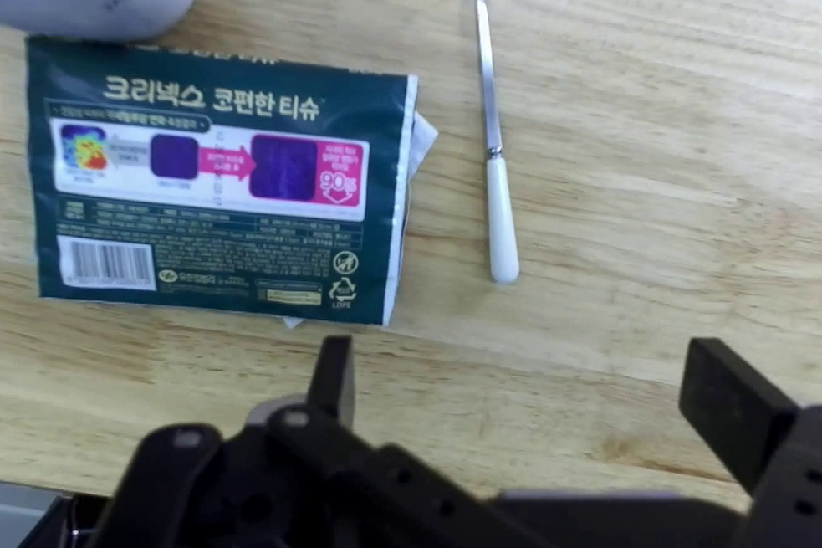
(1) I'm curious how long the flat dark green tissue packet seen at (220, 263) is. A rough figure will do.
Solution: Somewhere around 160 millimeters.
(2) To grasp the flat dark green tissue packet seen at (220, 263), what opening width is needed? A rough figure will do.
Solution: 109 millimeters or so.
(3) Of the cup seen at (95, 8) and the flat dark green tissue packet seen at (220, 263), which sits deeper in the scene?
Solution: The flat dark green tissue packet.
